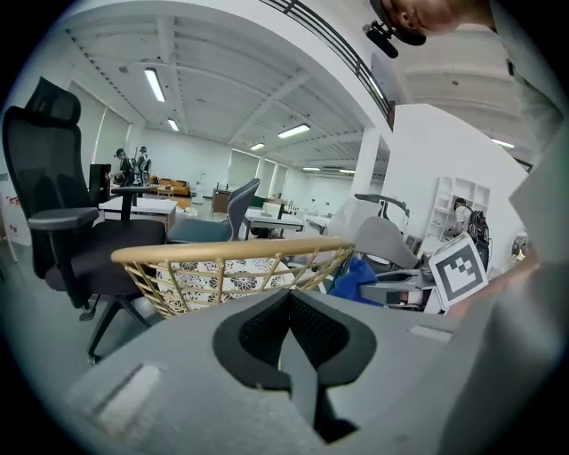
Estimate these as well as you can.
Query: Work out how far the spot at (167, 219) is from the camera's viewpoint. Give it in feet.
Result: about 2.7 feet
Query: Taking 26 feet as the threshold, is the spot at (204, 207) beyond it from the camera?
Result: no
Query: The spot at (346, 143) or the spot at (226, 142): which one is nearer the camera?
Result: the spot at (346, 143)
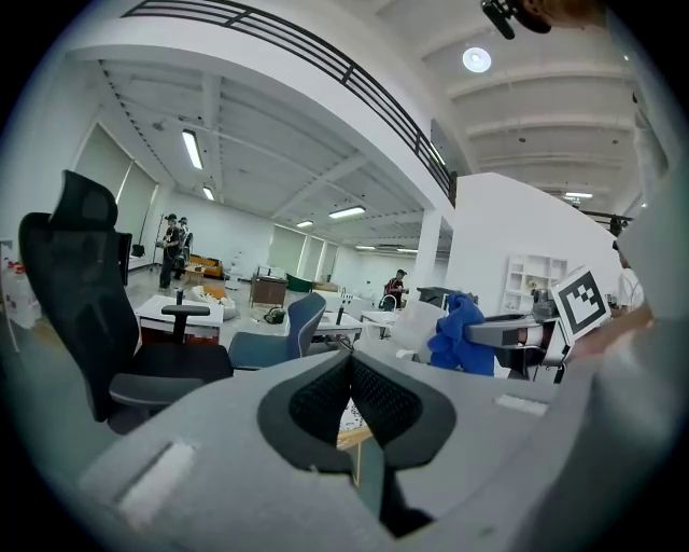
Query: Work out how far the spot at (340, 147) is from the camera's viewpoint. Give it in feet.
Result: about 6.1 feet
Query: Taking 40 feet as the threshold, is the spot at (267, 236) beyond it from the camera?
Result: no
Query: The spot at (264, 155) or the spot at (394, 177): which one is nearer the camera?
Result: the spot at (394, 177)
